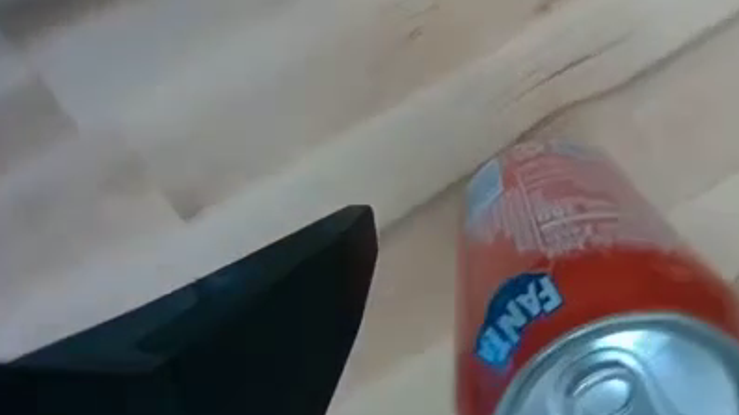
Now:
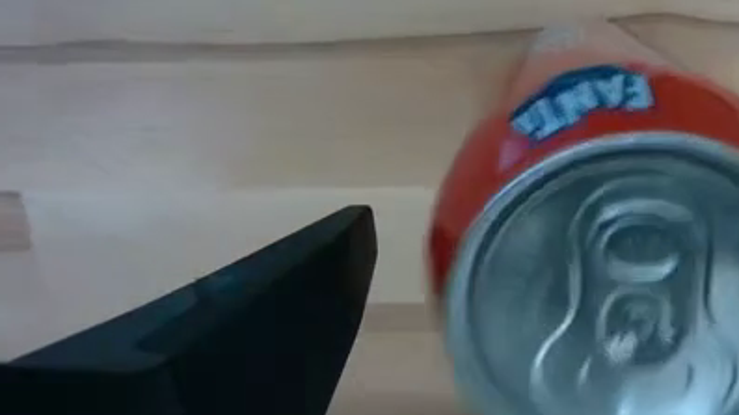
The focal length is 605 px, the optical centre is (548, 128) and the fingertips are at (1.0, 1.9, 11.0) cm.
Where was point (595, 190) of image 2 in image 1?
[554, 378]
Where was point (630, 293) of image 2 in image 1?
out of view
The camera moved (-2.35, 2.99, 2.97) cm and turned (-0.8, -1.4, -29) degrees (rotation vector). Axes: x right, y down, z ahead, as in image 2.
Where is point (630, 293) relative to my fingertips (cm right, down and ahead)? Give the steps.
In image 1: out of view, so can't triangulate
Depth ≈ 9.2 cm
Right of the camera = (x - centre x) × depth / focal length = (630 - 548) × 9.2 / 605 = 1.2 cm
Down from the camera = (y - centre y) × depth / focal length = (293 - 128) × 9.2 / 605 = 2.5 cm
From the fingertips = (right, down, depth) - fingertips = (1.2, 2.5, 9.2) - (1.0, 1.9, 11.0) = (0.2, 0.6, -1.8) cm
Would the fingertips close on that exact spot? yes
